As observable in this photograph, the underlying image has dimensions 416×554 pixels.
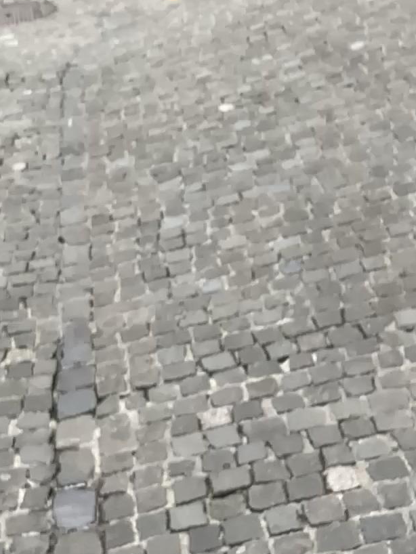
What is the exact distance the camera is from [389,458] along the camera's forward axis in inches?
103

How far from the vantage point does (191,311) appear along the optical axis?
3.57 metres

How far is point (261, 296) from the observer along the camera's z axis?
11.7ft

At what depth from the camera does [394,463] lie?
2.60 m

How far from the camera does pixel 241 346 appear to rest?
3.28 m
